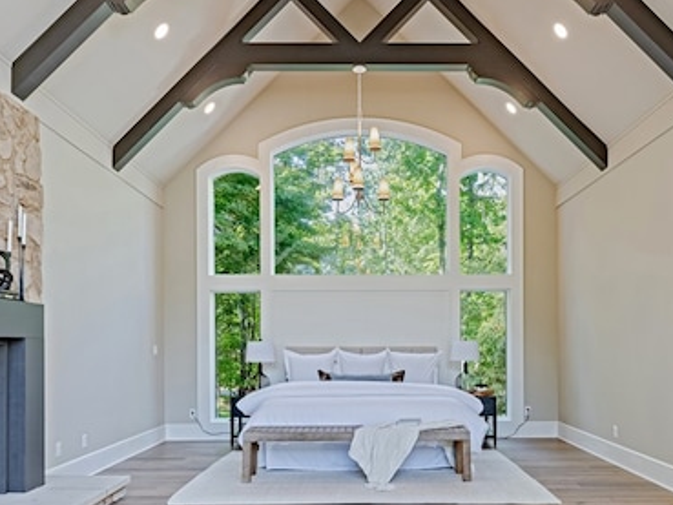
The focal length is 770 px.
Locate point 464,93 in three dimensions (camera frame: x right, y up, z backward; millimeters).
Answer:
(1486, 1842, -8916)

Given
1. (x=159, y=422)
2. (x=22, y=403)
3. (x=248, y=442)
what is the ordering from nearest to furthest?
1. (x=22, y=403)
2. (x=248, y=442)
3. (x=159, y=422)

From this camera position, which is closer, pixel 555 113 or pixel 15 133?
pixel 15 133

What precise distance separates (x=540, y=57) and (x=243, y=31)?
8.66 ft

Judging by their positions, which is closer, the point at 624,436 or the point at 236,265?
the point at 624,436

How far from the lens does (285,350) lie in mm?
8652

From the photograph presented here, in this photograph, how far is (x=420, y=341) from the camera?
8.74m

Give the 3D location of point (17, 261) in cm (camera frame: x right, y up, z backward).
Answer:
(-210, -6, -516)

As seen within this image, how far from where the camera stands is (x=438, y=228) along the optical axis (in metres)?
8.99

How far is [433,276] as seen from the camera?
8819mm

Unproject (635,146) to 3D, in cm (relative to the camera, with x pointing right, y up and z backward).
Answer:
(251, 89, -639)

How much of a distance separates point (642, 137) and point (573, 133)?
0.88m

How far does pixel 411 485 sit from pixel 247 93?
16.3 feet

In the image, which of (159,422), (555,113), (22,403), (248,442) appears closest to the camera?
(22,403)

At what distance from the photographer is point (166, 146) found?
26.5 ft

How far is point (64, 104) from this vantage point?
596 cm

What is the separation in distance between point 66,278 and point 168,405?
10.5ft

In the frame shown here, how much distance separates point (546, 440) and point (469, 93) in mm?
3957

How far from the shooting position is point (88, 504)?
459cm

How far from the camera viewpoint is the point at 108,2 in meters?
5.01

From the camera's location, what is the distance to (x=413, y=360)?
329 inches

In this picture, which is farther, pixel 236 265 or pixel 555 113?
pixel 236 265

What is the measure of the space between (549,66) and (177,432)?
218 inches
